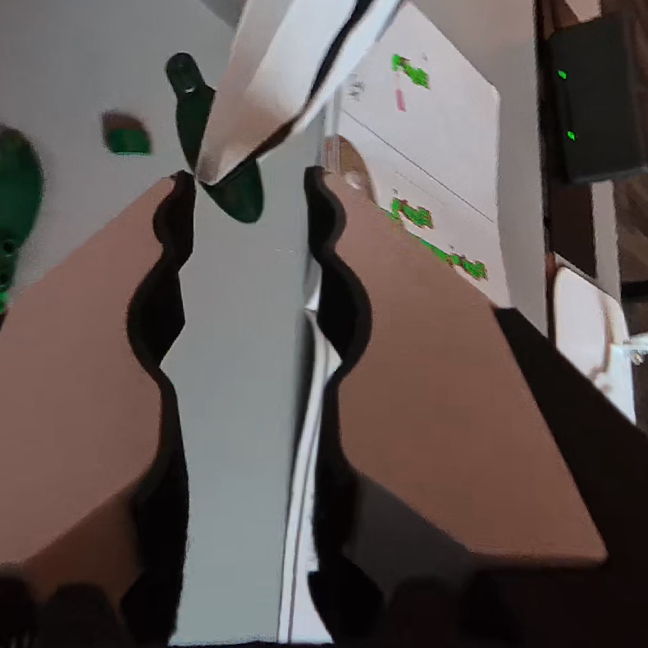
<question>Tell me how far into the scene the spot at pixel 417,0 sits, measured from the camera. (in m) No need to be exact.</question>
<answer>0.37</answer>
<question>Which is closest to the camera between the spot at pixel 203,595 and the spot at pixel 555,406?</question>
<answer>spot at pixel 555,406</answer>
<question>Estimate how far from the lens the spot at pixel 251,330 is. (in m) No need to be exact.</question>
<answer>0.25</answer>
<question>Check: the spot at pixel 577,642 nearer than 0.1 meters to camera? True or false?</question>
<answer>True.</answer>
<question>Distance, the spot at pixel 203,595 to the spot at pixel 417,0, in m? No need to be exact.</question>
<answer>0.33</answer>
